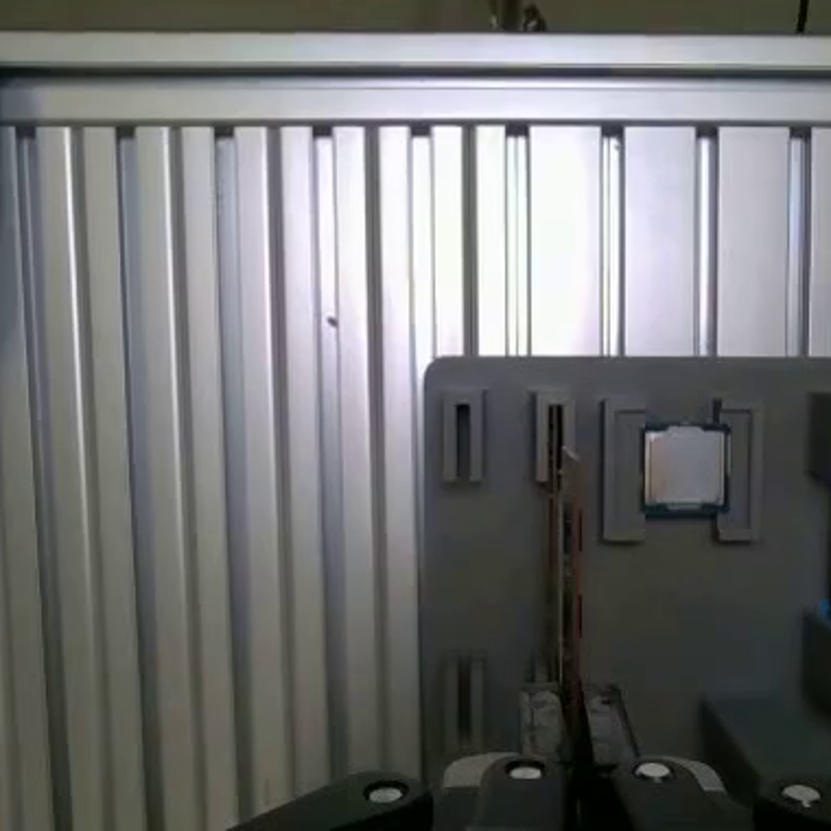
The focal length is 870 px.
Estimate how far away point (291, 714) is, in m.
0.369
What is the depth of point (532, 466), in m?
0.353
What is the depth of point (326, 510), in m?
0.363
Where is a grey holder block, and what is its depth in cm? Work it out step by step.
Pixel: (740, 519)
Edges: (739, 403), (739, 541)
Apparent size = 541 - 403 = 138 px
Real size ≈ 5.6 cm
Depth = focal length * real size / apparent size = 870 * 5.6 / 138 = 35.3 cm
